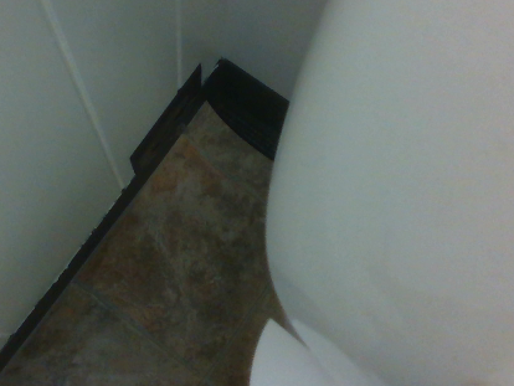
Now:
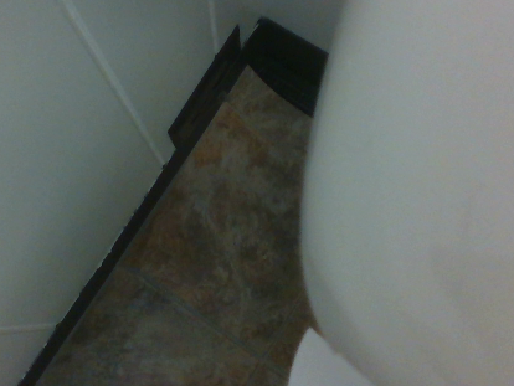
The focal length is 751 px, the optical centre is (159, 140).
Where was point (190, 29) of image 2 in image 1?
[158, 64]
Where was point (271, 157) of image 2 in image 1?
[223, 187]
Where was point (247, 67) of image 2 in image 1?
[206, 103]
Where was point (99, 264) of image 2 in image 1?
[56, 280]
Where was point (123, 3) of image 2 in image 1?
[102, 37]
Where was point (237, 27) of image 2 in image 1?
[200, 66]
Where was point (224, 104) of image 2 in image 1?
[182, 136]
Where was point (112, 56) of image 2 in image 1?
[88, 83]
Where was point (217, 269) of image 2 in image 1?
[167, 291]
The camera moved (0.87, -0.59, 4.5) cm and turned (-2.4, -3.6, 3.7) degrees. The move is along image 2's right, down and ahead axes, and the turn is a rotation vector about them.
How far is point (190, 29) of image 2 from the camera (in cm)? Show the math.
In image 1: (158, 64)
Lens distortion: small
Without the rotation = (158, 64) rotated by (2.4, 3.6, -3.7) degrees = (199, 31)
Disparity in x = 199 − 190 = 9 px, too small to triangulate
Estimated depth ≈ 51.4 cm
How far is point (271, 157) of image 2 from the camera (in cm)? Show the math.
In image 1: (223, 187)
Lens distortion: small
Without the rotation = (223, 187) rotated by (2.4, 3.6, -3.7) degrees = (273, 150)
Disparity in y = 150 − 157 = -7 px, too small to triangulate
Estimated depth ≈ 74.9 cm
